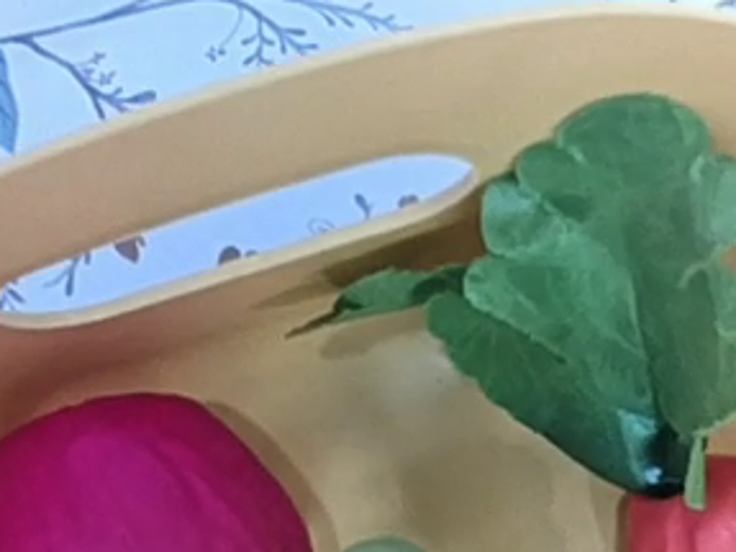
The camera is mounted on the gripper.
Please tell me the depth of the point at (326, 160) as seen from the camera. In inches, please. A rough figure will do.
Around 5 in

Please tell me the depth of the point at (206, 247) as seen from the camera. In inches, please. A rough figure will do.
Around 8 in

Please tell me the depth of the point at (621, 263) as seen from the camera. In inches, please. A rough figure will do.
Around 5 in

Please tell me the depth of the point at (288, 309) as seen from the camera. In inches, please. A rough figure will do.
Around 7 in

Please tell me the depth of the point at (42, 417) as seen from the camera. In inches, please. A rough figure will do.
Around 6 in

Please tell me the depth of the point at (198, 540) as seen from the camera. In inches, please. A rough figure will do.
Around 6 in

